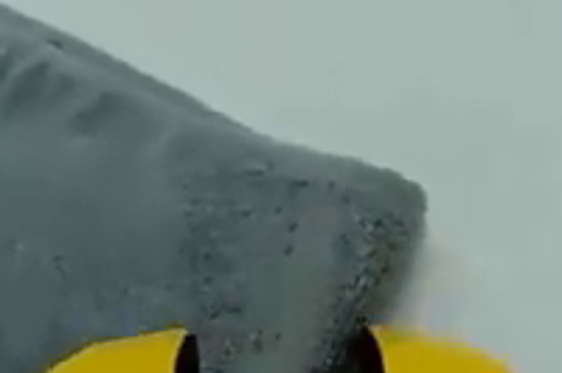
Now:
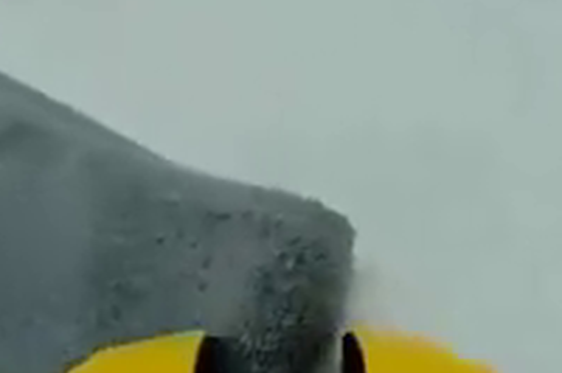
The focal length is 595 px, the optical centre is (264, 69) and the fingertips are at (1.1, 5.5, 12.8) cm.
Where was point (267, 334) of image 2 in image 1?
[345, 293]
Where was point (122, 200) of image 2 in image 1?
[210, 170]
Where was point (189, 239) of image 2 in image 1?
[275, 206]
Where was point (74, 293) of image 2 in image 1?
[166, 261]
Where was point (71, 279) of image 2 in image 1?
[164, 248]
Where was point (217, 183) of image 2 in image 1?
[301, 153]
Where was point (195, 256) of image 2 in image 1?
[280, 222]
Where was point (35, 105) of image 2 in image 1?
[123, 77]
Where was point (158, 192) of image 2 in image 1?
[245, 162]
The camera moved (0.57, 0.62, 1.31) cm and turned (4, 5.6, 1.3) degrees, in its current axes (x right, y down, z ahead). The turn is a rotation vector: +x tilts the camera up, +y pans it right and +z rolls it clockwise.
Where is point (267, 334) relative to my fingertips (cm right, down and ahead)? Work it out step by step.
Same point in image 1: (345, 293)
Lens distortion: too large to triangulate
Depth ≈ 11.7 cm
Right of the camera ≈ 0.1 cm
Down from the camera ≈ 5.6 cm
Offset = (right, down, depth) - fingertips = (0.1, 5.6, 11.7) - (1.1, 5.5, 12.8) = (-1.0, 0.1, -1.1) cm
If I closed now, would that point be between the fingertips? yes
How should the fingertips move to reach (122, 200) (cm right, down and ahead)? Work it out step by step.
Same point in image 1: (210, 170)
Lens distortion: too large to triangulate
Depth ≈ 15.4 cm
Right of the camera ≈ -3.8 cm
Down from the camera ≈ 3.5 cm
Offset = (right, down, depth) - fingertips = (-3.8, 3.5, 15.4) - (1.1, 5.5, 12.8) = (-4.9, -2.0, 2.6) cm
If I closed now, would that point be between the fingertips? no
